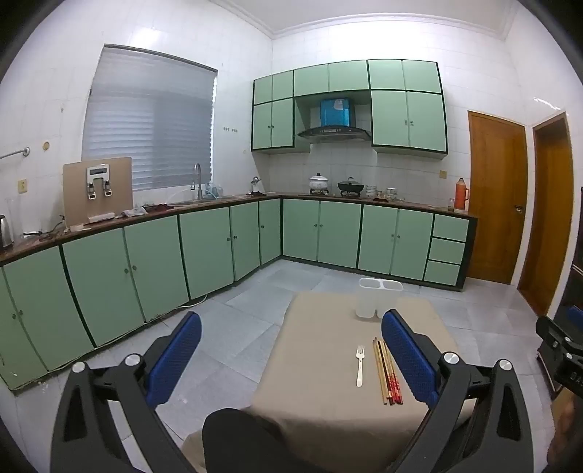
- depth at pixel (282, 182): 3.112 m.
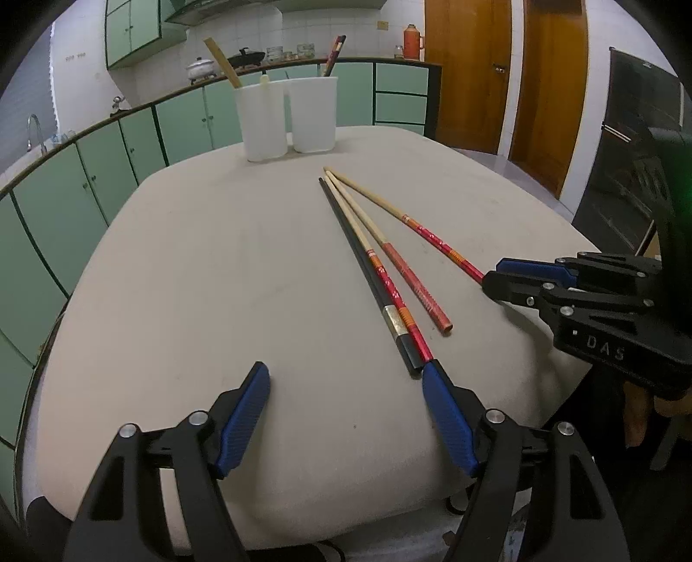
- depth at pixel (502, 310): 0.150 m.
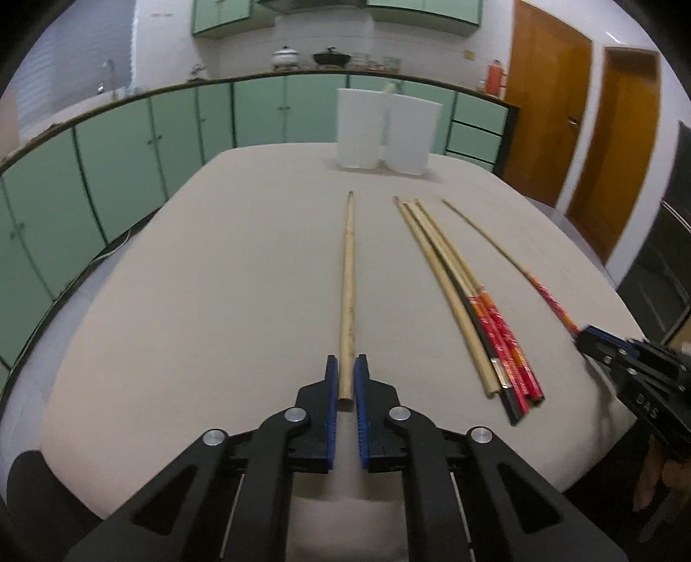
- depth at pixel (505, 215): 0.307 m.
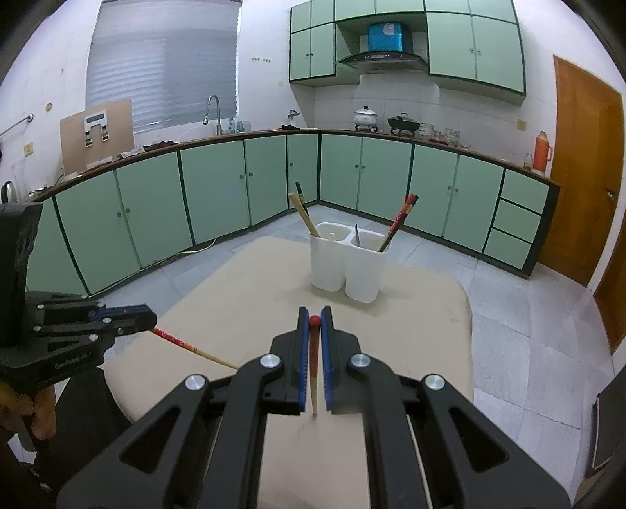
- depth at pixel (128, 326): 0.141 m.
